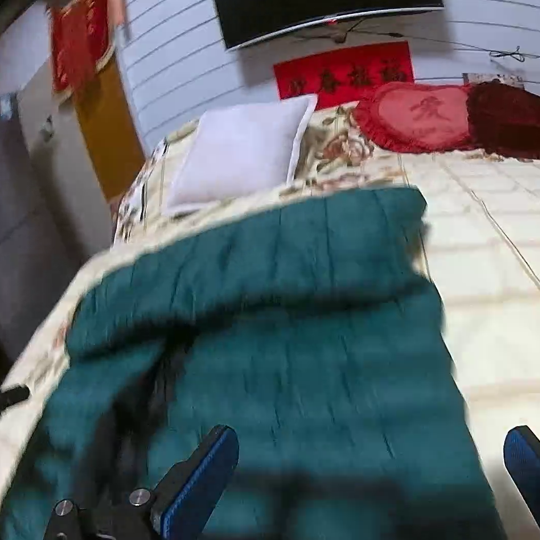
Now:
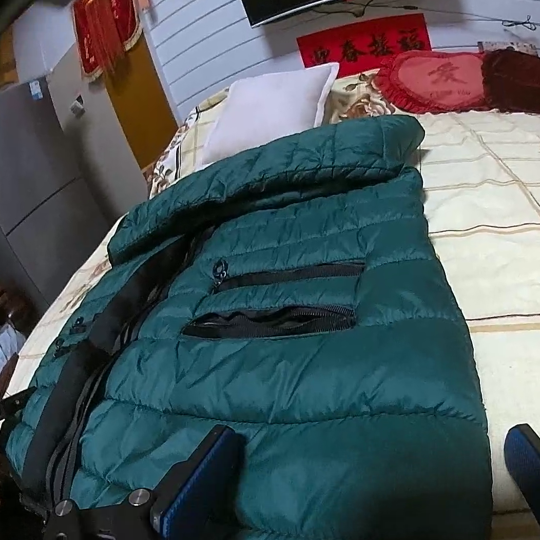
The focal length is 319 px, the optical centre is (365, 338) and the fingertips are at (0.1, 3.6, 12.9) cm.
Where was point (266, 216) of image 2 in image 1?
[251, 352]
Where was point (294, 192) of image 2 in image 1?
[282, 310]
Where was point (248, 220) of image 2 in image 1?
[229, 353]
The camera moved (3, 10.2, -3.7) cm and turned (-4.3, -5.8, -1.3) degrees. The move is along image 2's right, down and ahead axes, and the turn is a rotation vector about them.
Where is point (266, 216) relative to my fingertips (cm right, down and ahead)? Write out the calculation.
In image 1: (251, 352)
Lens distortion: too large to triangulate
Estimated depth: about 27.0 cm
Right of the camera: about -9.3 cm
Down from the camera: about -11.3 cm
From the fingertips = (right, down, depth) - fingertips = (-9.3, -11.3, 27.0) - (0.1, 3.6, 12.9) = (-9.4, -14.9, 14.1) cm
Between the fingers? no
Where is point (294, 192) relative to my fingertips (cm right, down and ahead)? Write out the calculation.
In image 1: (282, 310)
Lens distortion: too large to triangulate
Estimated depth: about 27.9 cm
Right of the camera: about -6.9 cm
Down from the camera: about -14.1 cm
From the fingertips = (right, down, depth) - fingertips = (-6.9, -14.1, 27.9) - (0.1, 3.6, 12.9) = (-7.0, -17.7, 15.0) cm
Between the fingers? no
